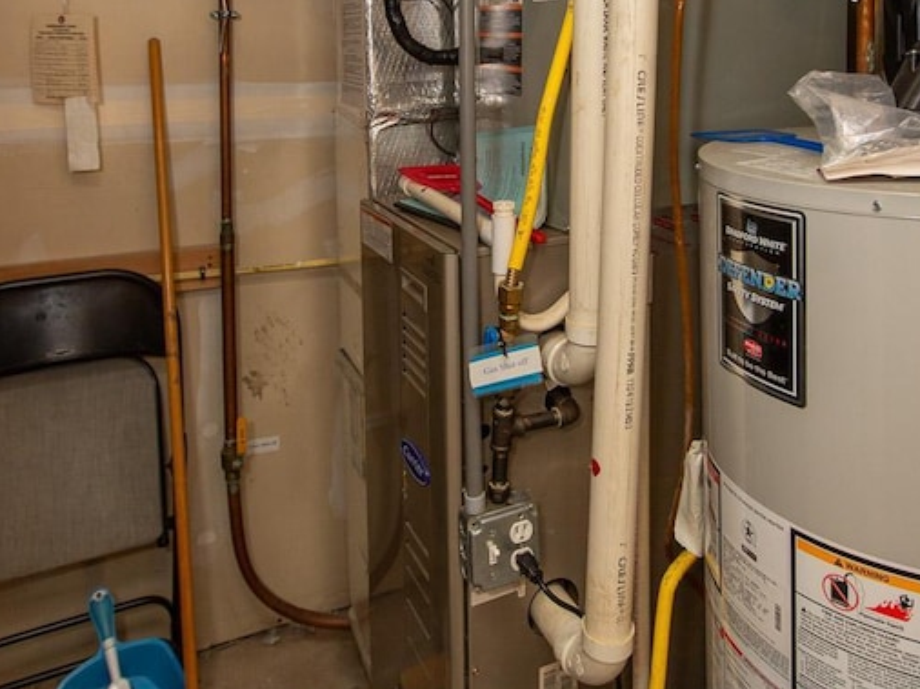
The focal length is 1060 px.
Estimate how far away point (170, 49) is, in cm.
178.2
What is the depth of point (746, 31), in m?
1.237
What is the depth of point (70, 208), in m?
1.748
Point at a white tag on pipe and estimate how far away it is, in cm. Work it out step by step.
Pixel: (693, 502)
Edge pixels: (690, 551), (695, 440)
Span in pixels = √((695 − 690)² + (551 − 440)²) = 111 px
True span ≈ 11.5 cm
Distance = focal length × true span ÷ span in pixels = 1060 × 11.5 ÷ 111 = 109.8 cm
